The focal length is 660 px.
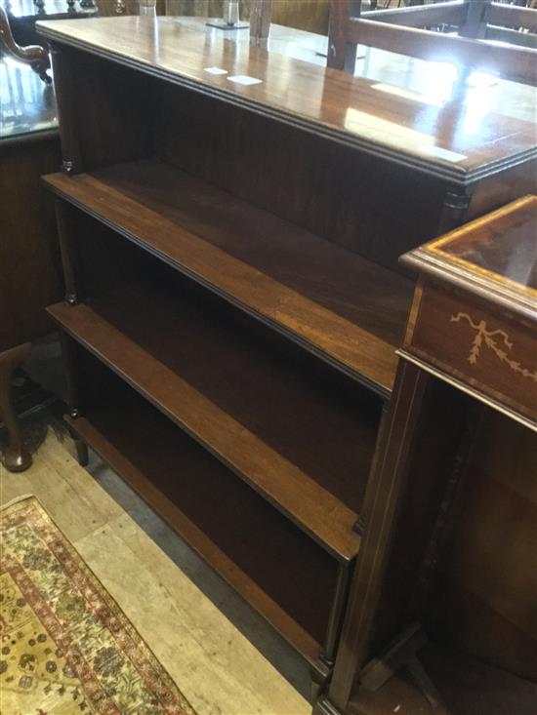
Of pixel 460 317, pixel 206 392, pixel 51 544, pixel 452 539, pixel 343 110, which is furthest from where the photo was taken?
pixel 51 544

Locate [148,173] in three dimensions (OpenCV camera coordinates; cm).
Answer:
(-26, -40, 142)

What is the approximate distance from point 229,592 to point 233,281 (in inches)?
29.3

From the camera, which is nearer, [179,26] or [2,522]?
[179,26]

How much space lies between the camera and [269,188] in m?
1.24

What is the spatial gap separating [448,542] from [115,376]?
931 mm

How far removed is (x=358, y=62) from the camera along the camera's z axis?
1.33 meters

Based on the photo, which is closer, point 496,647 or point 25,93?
point 496,647

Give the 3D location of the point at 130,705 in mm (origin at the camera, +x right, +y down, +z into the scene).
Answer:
(-254, 642, 1214)

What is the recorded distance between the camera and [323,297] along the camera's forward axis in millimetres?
1017

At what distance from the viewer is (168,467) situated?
1.47 metres

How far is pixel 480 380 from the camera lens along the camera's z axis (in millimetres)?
705

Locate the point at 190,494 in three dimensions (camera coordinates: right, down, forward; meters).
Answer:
(-0.17, 0.29, 1.42)

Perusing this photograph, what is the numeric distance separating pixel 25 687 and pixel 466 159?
1186 millimetres

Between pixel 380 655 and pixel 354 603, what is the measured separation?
0.20 meters

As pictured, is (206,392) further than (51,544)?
No

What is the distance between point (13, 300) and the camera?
1.46 m

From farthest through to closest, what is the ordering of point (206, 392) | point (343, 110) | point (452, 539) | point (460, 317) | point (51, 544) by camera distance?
1. point (51, 544)
2. point (206, 392)
3. point (452, 539)
4. point (343, 110)
5. point (460, 317)

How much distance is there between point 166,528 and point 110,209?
76 cm

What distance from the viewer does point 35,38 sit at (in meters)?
2.02

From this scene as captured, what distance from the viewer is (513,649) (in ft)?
3.55

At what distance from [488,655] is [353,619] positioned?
283 millimetres

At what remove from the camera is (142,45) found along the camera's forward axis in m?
1.12
